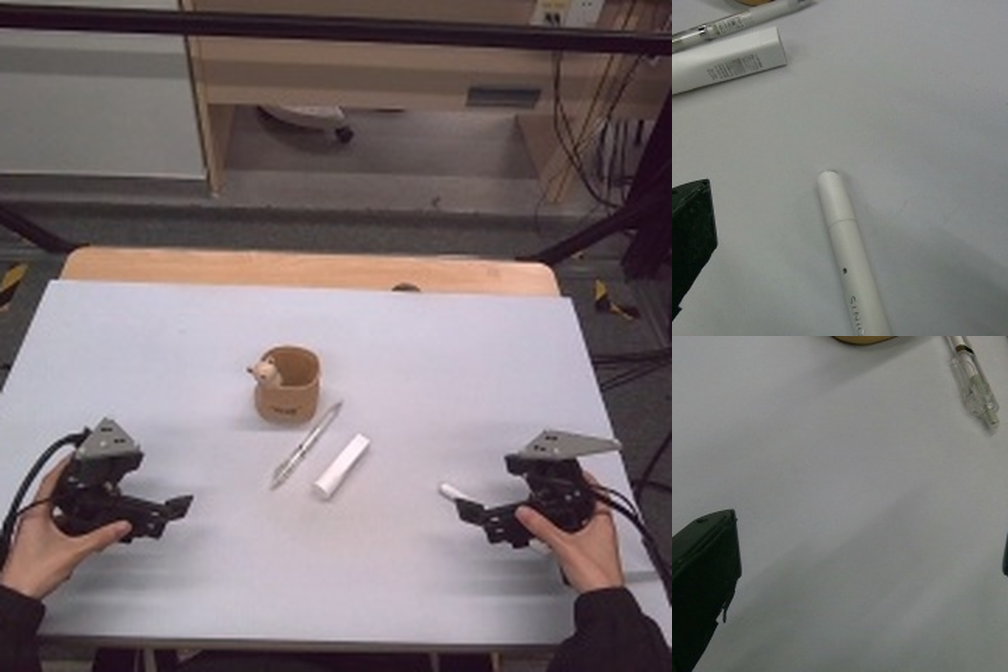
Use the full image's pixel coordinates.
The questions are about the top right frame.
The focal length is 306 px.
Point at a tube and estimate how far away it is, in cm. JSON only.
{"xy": [719, 59], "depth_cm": 19.5}
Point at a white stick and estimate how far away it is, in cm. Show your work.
Location: (853, 255)
Endpoints: (835, 259), (865, 251)
Size in the image = √((865 − 835)² + (259 − 251)²) = 31 px
Real size ≈ 1.2 cm
Depth = focal length × real size ÷ size in the image = 306 × 1.2 ÷ 31 = 11.8 cm
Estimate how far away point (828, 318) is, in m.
0.119
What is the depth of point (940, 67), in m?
0.180
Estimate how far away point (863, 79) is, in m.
0.187
